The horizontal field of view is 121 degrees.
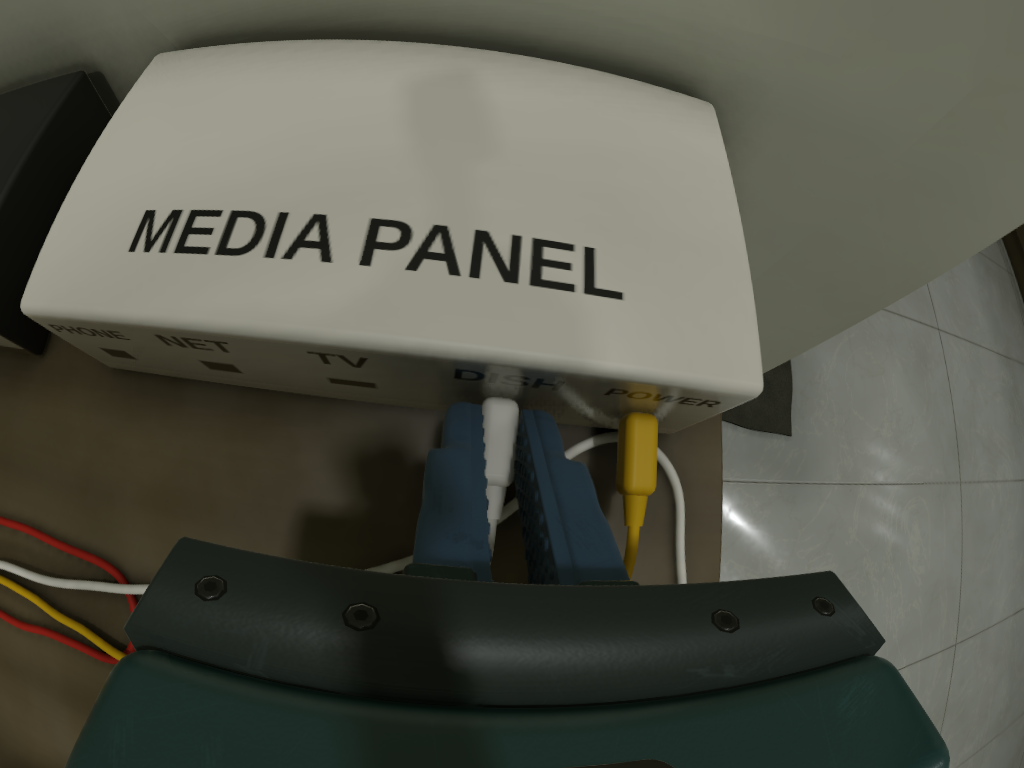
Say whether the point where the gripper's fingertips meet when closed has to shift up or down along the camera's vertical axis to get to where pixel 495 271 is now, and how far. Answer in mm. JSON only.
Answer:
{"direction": "up", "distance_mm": 46}

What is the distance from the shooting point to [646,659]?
53 mm

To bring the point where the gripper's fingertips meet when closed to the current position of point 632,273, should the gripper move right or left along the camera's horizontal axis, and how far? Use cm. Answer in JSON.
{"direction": "right", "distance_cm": 4.0}

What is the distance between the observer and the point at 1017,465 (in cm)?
129.5

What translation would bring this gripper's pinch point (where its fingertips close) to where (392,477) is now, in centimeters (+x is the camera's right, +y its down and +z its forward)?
(-3.9, 1.9, 2.0)

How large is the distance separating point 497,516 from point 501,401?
0.116 feet

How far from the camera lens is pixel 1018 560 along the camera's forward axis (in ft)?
3.829

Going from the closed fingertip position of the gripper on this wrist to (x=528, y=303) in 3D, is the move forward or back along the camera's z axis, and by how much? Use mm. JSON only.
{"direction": "back", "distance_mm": 25}

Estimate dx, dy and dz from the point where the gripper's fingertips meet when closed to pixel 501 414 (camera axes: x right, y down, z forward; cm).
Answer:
(0.1, -0.6, -0.4)

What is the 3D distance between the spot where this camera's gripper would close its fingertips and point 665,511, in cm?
8.2

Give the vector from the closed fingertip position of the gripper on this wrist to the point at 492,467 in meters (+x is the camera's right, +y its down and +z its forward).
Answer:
(-0.001, 0.009, -0.009)

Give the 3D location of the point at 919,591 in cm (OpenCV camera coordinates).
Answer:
(129.7, 66.1, 105.1)

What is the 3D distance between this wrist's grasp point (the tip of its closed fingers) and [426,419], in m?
0.040

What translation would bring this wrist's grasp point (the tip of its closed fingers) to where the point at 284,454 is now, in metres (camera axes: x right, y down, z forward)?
(-0.081, 0.011, 0.016)

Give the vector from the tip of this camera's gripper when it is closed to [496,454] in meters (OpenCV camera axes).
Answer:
(0.000, 0.005, -0.008)

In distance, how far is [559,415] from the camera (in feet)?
0.563

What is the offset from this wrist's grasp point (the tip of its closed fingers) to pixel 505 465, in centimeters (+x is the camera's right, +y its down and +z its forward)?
(0.3, 0.9, -0.8)

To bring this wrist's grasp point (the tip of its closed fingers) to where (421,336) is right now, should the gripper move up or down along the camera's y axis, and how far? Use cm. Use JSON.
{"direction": "up", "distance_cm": 2.8}
